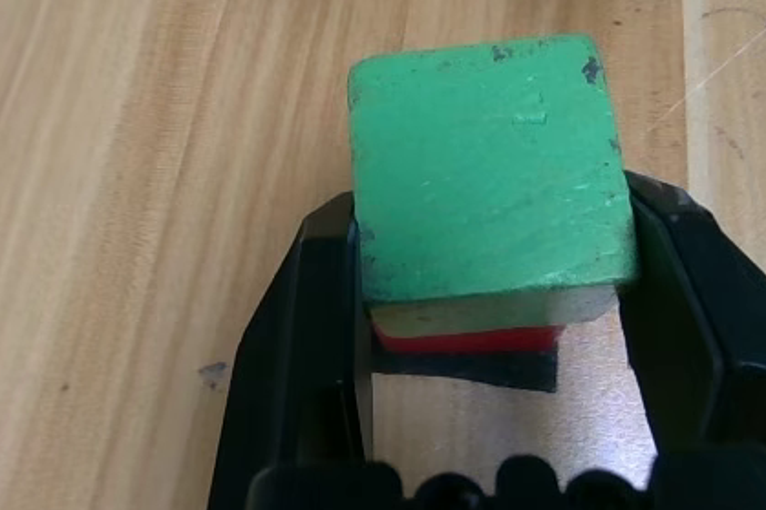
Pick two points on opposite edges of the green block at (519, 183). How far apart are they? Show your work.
Actual size ≈ 4.2 cm
Opposite edges: (356, 202), (623, 172)
Apparent size = √((623 - 356)² + (202 - 172)²) = 269 px
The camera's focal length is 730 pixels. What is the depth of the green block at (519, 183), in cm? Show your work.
Depth = focal length · actual size / apparent size = 730 · 4.2 / 269 = 11.4 cm
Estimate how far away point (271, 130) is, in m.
0.207
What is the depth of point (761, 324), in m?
0.086
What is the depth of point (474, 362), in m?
0.177
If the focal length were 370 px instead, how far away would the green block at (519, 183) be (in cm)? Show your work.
Depth = focal length · actual size / apparent size = 370 · 4.2 / 269 = 5.8 cm
